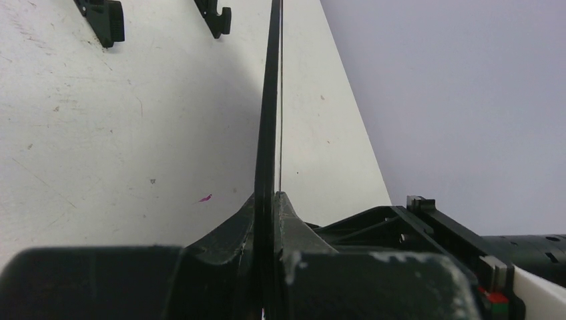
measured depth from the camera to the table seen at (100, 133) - 227 mm
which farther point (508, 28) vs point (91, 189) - point (508, 28)
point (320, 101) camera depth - 554 mm
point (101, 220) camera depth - 209 mm
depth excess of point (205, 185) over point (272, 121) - 179 mm
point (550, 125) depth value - 545 mm
